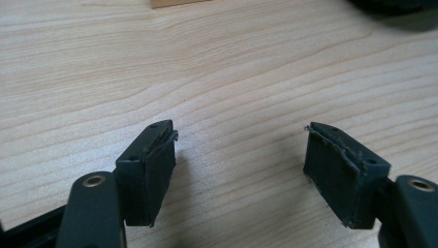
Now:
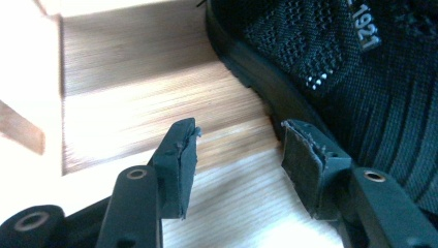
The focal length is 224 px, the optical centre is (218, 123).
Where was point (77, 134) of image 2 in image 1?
out of view
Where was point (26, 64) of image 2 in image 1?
out of view
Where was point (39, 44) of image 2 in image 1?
out of view
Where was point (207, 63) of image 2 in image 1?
out of view
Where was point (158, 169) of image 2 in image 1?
on the gripper
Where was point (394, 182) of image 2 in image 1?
on the gripper
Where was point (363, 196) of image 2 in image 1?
on the gripper
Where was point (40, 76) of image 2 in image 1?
out of view
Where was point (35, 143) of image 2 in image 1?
out of view
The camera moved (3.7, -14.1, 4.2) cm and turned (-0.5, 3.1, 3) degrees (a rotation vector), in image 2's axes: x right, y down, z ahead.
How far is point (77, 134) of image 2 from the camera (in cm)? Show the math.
In image 1: out of view, so can't triangulate
Depth by eye: about 14.2 cm
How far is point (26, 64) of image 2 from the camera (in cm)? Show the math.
In image 1: out of view, so can't triangulate
Depth by eye: about 16.6 cm
